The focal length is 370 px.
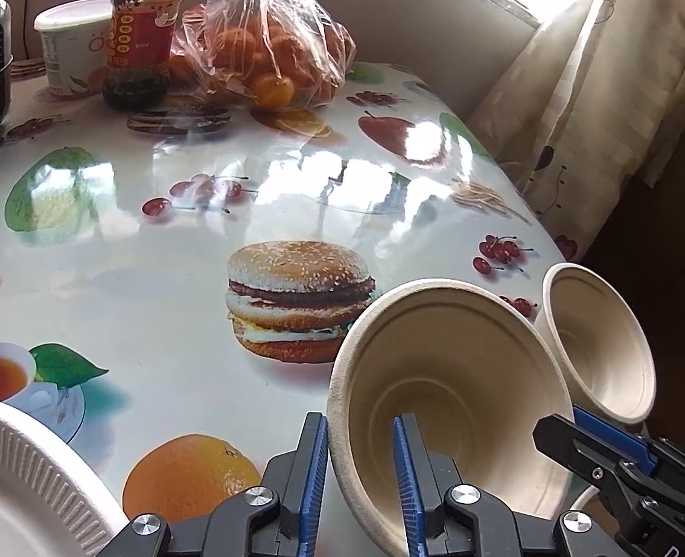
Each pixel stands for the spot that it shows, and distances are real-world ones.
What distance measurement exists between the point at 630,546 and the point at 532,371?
0.108 metres

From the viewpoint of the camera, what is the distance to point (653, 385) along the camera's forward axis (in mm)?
202

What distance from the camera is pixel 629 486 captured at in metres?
0.091

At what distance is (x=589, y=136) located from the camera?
0.427 metres

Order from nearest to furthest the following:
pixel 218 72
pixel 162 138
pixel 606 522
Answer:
pixel 606 522, pixel 162 138, pixel 218 72

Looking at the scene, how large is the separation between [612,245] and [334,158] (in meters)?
0.860

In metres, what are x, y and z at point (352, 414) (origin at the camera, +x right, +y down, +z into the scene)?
(0.004, 0.055, 0.144)

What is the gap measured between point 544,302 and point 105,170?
31.2 centimetres

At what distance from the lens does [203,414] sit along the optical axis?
15.2 centimetres

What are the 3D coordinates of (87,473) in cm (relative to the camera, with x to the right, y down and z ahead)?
(-9.5, 6.6, 9.8)

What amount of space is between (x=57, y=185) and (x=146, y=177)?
6.9cm

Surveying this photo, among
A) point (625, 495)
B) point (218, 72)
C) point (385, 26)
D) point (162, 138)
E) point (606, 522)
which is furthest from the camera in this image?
point (385, 26)

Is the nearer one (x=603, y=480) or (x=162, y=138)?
(x=603, y=480)

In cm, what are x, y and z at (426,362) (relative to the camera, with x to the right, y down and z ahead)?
(4.2, 4.1, 17.7)

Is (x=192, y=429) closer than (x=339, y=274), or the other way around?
(x=192, y=429)

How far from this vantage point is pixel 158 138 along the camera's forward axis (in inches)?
10.14

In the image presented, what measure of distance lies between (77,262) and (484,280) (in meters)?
0.286

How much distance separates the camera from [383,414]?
0.164m

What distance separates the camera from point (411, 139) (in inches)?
15.12

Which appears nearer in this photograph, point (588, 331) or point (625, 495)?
point (625, 495)

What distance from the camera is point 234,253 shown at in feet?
0.702

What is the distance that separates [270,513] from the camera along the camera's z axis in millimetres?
70

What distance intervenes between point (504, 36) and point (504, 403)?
68.9 centimetres
